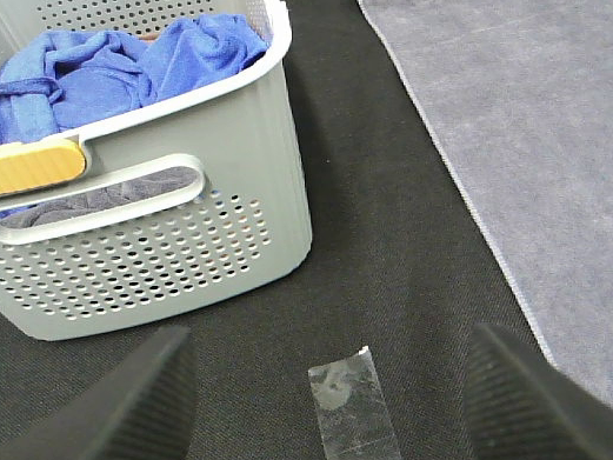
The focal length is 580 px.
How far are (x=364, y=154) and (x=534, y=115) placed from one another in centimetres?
15.7

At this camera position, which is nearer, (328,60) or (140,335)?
(140,335)

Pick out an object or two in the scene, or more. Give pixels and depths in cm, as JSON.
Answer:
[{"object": "bright blue cloth", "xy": [108, 64], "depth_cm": 50.0}]

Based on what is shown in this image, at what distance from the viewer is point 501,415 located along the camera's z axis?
3.96 inches

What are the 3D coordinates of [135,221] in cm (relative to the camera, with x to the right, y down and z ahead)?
(-9.9, -0.5, 34.3)

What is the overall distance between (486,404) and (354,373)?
0.941 feet

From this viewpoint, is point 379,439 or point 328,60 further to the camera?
point 328,60

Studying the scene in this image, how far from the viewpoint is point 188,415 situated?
0.385 ft

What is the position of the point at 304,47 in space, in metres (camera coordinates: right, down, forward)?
(-0.002, -0.199, 0.629)

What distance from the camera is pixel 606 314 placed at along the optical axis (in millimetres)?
385

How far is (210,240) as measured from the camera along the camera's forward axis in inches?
14.83

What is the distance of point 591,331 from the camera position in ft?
1.25

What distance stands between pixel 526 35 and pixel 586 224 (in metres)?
0.25

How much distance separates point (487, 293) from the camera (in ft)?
1.34

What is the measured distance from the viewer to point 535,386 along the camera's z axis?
0.295 ft

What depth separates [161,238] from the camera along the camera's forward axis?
36.2 cm

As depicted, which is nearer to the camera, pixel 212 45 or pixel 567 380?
pixel 567 380

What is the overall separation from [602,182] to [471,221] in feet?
0.36
